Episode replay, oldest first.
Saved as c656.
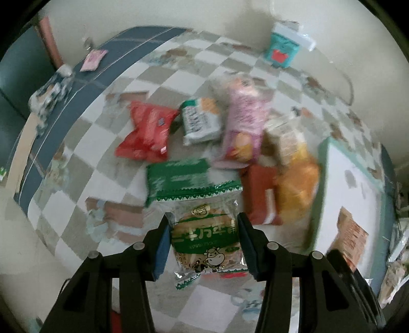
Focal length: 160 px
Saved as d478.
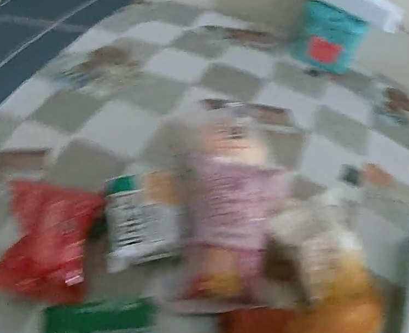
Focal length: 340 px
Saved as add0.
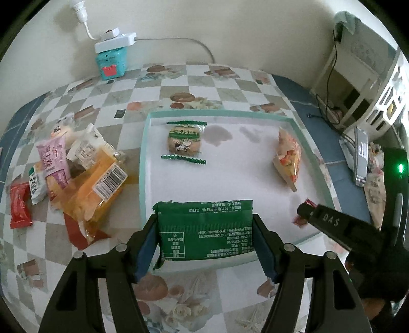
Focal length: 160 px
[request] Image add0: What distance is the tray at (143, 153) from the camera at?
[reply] The camera is 7.7 inches from the tray at (143, 153).
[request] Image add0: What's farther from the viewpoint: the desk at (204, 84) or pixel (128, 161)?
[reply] The desk at (204, 84), by depth.
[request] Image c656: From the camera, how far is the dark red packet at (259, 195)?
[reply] About 6.8 inches from the camera.
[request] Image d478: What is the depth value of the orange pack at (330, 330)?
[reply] About 6.2 inches from the camera.
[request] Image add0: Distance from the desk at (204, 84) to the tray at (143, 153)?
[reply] That's roughly 10.1 inches.
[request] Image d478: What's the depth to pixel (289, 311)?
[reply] Its depth is about 7.8 inches.
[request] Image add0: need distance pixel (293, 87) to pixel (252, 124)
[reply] Somewhere around 14.0 inches.
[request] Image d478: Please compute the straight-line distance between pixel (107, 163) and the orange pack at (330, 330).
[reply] roughly 8.7 inches
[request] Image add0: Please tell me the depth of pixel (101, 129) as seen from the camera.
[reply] Roughly 9.4 inches.
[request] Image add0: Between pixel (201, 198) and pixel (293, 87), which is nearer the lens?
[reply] Pixel (201, 198) is closer.
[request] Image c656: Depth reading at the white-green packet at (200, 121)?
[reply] 7.8 inches, roughly.
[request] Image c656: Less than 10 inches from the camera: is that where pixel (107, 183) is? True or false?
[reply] True
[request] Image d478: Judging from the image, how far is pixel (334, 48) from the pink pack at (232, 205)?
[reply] Estimated: 11.9 inches.
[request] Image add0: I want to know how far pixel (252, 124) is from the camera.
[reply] Looks like 11.3 inches.
